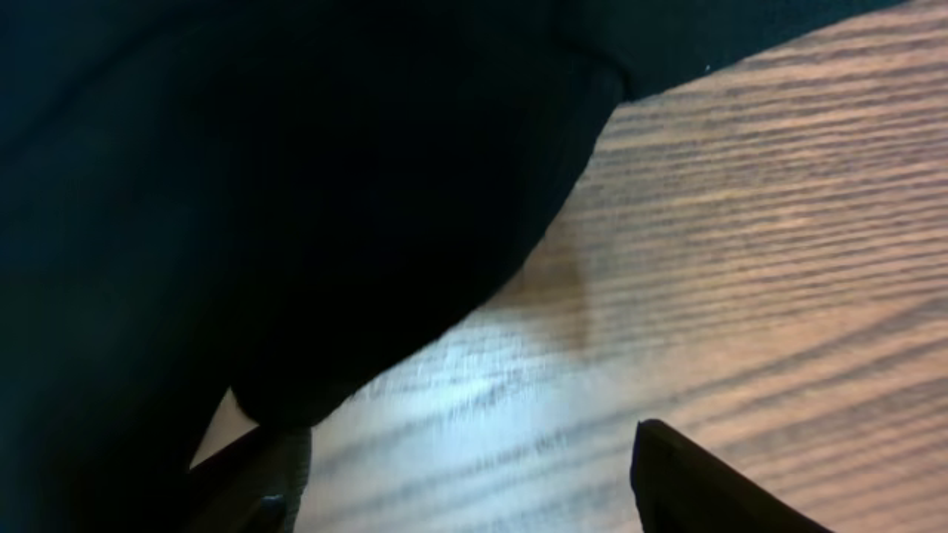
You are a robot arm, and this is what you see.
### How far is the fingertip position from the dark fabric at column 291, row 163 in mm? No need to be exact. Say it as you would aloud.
sixty-two millimetres

